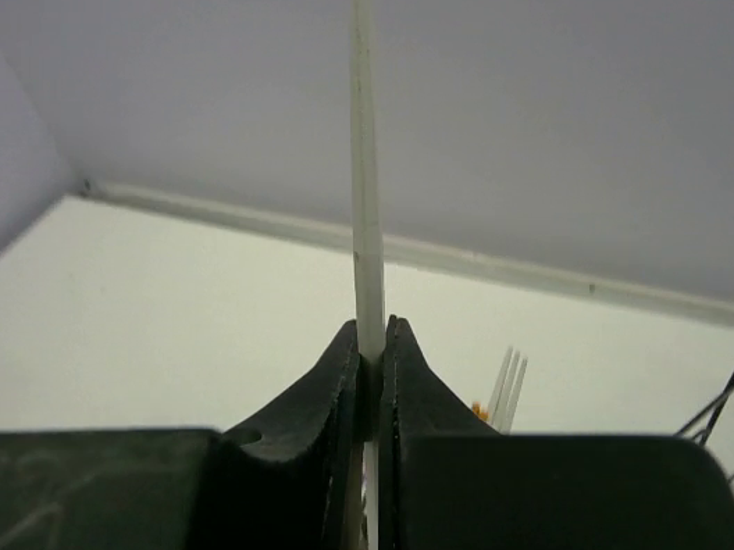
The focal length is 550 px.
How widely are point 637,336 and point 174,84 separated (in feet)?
1.98

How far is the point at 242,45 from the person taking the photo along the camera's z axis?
0.58m

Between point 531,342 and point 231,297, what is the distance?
35.2cm

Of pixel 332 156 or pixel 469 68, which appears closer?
pixel 469 68

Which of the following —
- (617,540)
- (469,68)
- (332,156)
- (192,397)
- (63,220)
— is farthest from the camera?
(63,220)

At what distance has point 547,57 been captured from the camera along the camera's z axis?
46.1 cm

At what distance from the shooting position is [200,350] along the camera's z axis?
0.62 m

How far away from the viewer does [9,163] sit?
2.485 ft

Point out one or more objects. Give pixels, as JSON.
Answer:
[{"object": "pale white chopstick", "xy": [363, 132]}]

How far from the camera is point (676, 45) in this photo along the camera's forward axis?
0.41 metres

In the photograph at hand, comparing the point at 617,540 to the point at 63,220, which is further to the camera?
the point at 63,220

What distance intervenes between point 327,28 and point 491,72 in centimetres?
16.5

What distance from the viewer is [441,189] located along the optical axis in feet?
2.04

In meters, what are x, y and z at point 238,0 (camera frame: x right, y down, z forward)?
(-0.128, -0.273, 0.543)

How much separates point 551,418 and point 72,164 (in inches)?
30.23

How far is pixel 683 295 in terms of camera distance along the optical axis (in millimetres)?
591

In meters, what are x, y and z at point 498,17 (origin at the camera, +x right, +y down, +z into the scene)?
(0.111, -0.219, 0.453)

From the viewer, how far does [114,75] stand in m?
0.70
